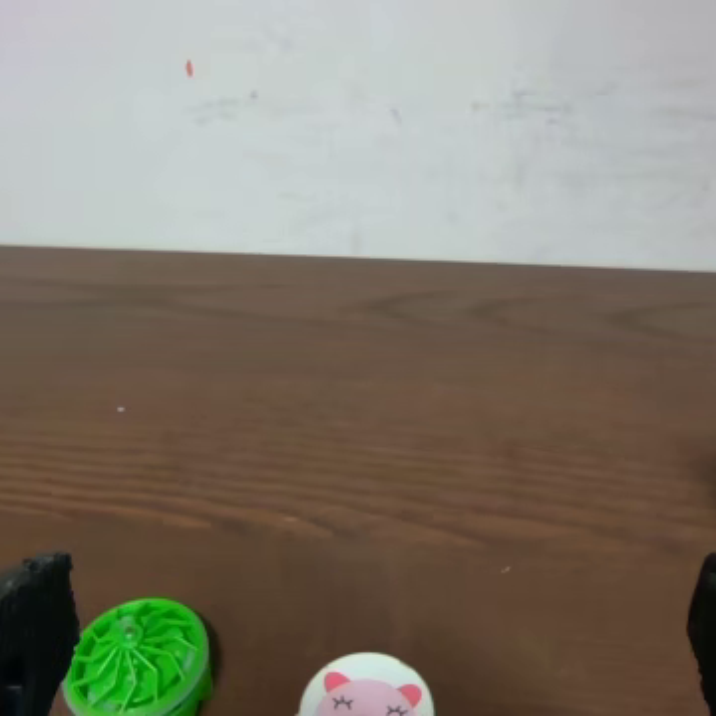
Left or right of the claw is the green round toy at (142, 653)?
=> Left.
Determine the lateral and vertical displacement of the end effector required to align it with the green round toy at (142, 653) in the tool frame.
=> 8.4 centimetres to the left, then 12.7 centimetres down.
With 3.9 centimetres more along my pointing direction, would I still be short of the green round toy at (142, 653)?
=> Yes.
